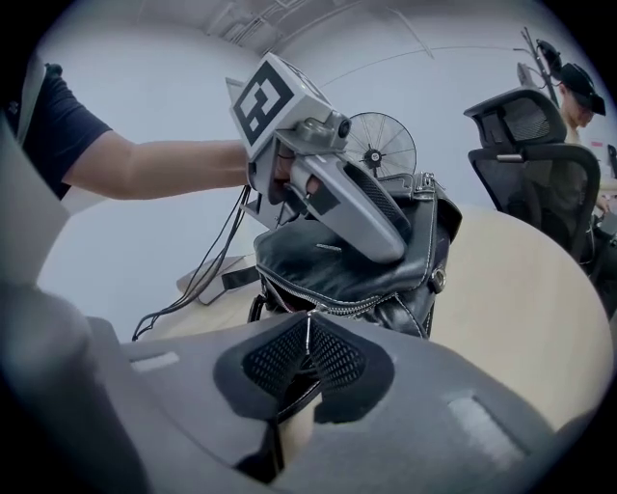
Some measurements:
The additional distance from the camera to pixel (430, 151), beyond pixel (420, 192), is 80.7 centimetres.
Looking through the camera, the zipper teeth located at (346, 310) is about 11.6 centimetres away.
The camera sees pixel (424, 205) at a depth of 14.9 centimetres.
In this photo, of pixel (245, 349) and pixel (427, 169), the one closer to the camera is pixel (245, 349).
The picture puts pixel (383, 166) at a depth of 106.8 centimetres.
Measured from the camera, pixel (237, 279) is 30.6 centimetres away.
